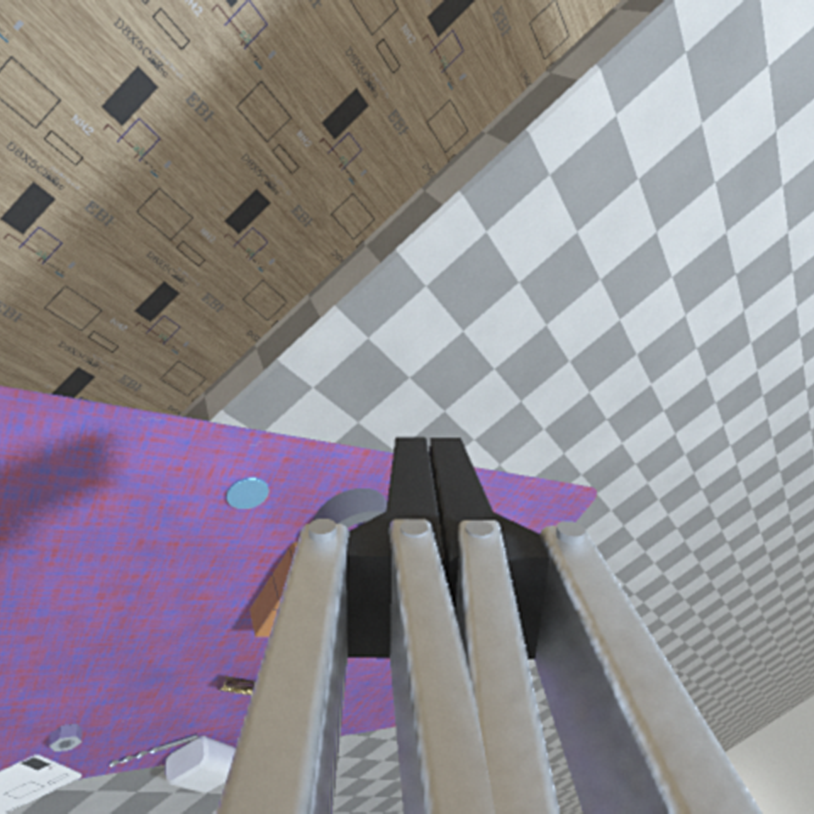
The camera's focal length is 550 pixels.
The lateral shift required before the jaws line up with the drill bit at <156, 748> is 186 millimeters to the left.
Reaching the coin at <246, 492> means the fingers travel 85 millimeters to the left, 83 millimeters down and 137 millimeters forward.
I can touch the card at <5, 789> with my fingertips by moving 275 millimeters to the left, 318 millimeters down and 141 millimeters forward.
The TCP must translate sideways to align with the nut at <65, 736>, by 220 millimeters to the left.
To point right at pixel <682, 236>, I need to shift 150 millimeters to the right and 44 millimeters up.
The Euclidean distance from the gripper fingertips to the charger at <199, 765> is 408 millimeters.
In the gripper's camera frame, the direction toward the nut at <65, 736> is down.
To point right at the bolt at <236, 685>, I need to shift 118 millimeters to the left and 258 millimeters down.
